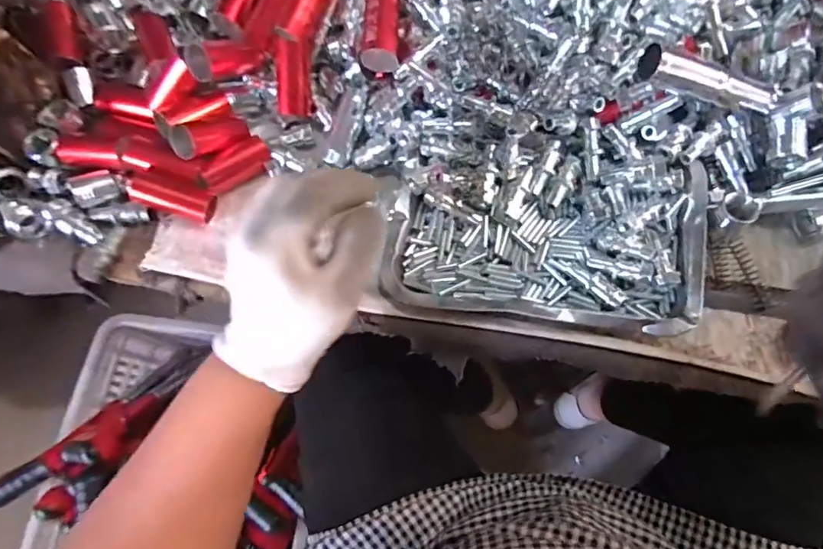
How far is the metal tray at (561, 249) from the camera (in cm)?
42.9
